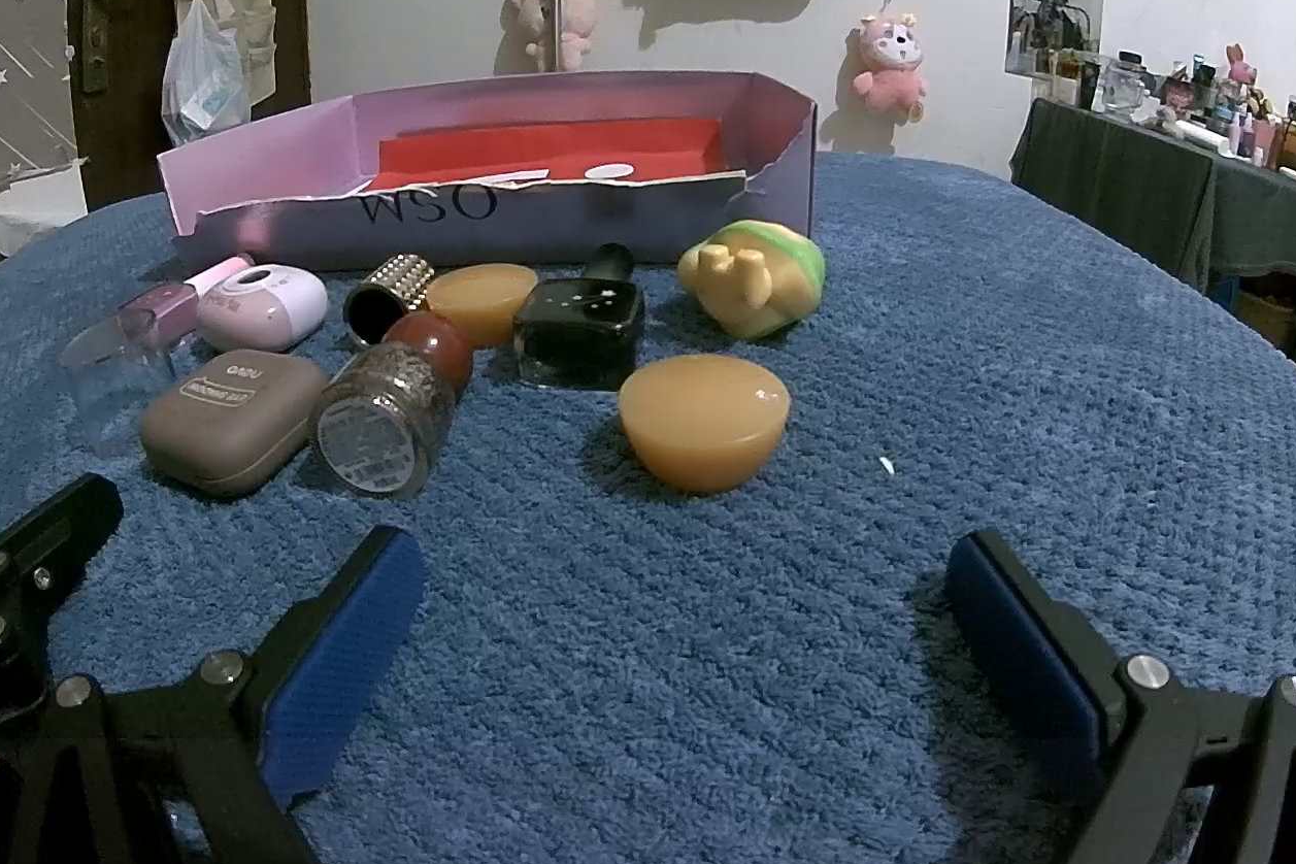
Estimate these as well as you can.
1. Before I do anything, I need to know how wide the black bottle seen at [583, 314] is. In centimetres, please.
~4 centimetres
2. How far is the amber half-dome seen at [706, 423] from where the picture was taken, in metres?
~0.13 metres
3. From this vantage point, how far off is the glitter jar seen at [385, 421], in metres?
~0.12 metres
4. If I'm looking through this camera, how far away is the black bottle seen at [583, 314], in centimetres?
~17 centimetres
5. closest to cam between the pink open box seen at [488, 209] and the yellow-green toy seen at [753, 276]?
the yellow-green toy
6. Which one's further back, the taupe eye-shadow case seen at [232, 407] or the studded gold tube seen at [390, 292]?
the studded gold tube
